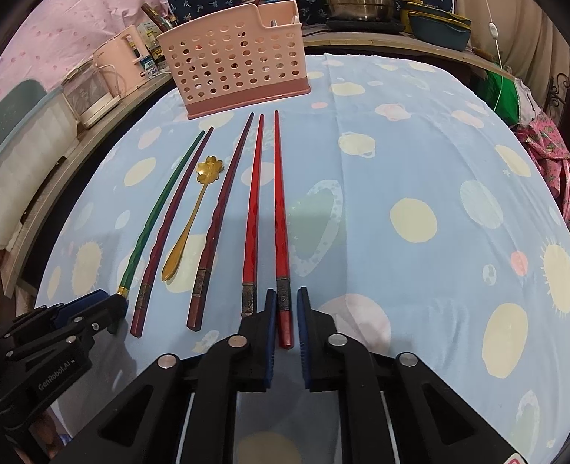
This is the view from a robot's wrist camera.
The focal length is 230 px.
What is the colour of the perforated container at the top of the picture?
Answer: The perforated container is pink.
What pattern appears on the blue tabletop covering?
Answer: The covering has a pattern of scattered spots.
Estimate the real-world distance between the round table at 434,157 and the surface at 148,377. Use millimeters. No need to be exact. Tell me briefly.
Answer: 231 mm or so.
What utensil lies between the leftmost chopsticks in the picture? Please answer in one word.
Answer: Spoon
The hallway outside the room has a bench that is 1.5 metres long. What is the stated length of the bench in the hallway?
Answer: 1.5 metres
